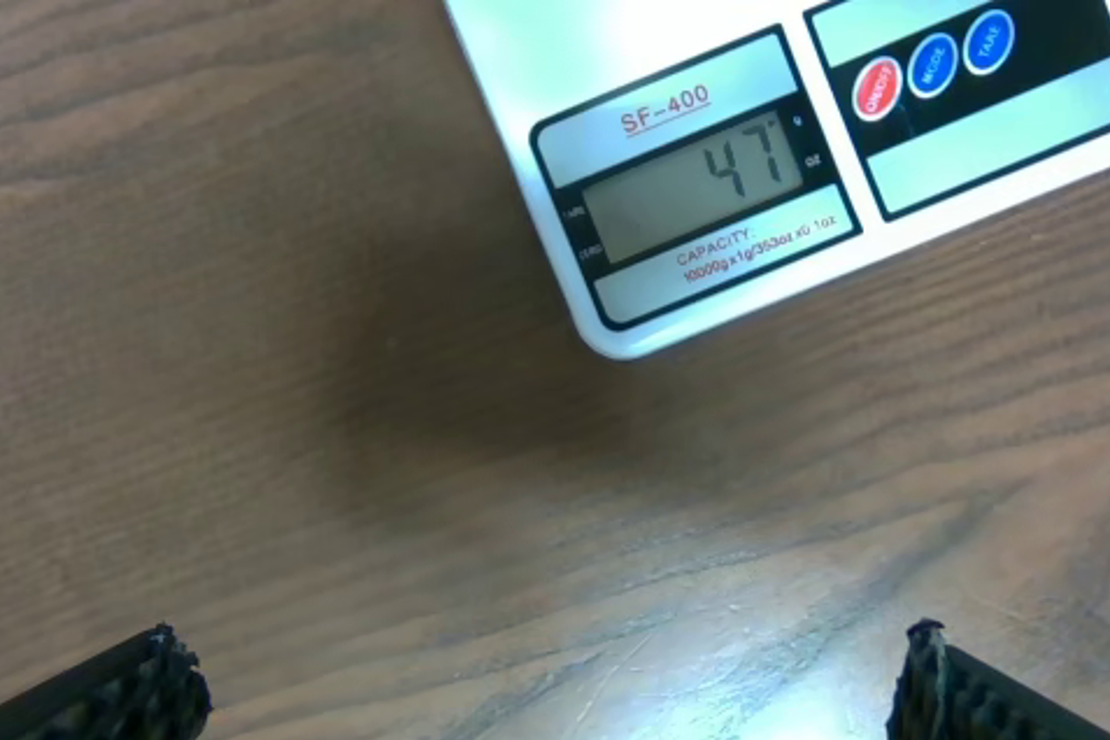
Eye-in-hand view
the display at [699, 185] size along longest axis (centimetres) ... 5.1
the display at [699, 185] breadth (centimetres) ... 2.1
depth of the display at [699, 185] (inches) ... 7.3
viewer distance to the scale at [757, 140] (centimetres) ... 18.4
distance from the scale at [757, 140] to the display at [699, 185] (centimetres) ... 1.8
